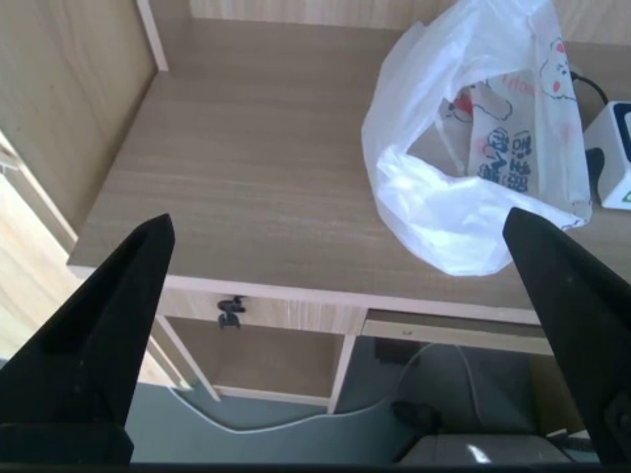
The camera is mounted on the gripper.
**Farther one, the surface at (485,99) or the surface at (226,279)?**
Looks like the surface at (485,99).

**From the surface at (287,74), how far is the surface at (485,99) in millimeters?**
The distance is about 270 millimeters.

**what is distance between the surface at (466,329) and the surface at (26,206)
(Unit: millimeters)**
I get 499 millimeters.

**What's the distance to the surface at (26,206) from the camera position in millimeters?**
About 427 millimeters.

